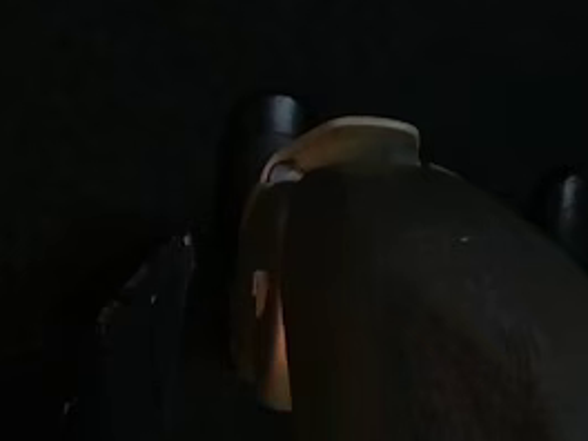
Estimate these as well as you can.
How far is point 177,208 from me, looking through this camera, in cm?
65.3cm
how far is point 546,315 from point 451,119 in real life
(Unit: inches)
21.1in
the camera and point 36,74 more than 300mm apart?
yes
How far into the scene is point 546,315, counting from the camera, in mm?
155mm
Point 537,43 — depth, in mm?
678mm
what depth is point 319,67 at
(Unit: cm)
65.2cm
